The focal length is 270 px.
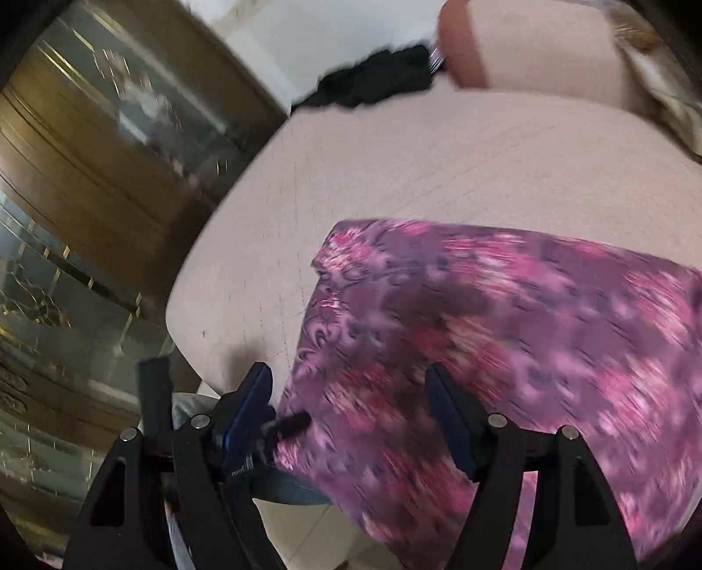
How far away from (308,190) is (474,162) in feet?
0.864

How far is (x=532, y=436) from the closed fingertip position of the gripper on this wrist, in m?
0.086

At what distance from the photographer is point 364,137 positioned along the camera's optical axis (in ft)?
1.416

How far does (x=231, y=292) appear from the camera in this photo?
38.3cm

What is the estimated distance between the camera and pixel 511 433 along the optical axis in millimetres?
66

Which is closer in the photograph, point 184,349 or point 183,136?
point 184,349

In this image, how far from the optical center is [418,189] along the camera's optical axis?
0.306 metres

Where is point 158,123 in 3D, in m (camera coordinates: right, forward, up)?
(-0.715, 0.642, 0.628)

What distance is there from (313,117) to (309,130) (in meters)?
0.087

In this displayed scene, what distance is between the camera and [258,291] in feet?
1.146

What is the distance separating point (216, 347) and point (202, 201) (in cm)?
80.2

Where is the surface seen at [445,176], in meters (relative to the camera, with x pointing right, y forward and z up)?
(0.113, 0.299, 0.147)

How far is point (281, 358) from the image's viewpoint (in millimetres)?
277

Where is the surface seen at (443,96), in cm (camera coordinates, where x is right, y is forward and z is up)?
(17.7, 40.7, 39.3)

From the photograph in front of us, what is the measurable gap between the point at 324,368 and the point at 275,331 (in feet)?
0.317

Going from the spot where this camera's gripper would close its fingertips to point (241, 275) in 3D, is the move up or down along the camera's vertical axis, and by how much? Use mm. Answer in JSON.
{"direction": "up", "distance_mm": 67}

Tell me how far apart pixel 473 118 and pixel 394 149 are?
14.7 cm

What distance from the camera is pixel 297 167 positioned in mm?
487

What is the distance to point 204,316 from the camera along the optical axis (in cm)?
39.4

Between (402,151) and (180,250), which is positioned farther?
(180,250)

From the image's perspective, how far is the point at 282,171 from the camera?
512 millimetres

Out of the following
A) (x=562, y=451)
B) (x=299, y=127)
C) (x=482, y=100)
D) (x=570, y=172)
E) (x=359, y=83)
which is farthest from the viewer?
(x=299, y=127)

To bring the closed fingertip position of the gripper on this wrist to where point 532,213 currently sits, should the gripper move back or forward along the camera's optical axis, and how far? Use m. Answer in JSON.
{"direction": "forward", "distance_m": 0.091}

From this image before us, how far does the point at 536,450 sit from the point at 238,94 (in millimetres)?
1284

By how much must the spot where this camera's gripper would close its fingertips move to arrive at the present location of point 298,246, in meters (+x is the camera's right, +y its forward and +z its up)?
(-0.076, 0.226, 0.102)

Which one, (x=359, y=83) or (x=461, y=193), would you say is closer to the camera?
(x=461, y=193)

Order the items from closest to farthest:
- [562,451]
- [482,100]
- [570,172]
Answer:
[562,451] → [570,172] → [482,100]
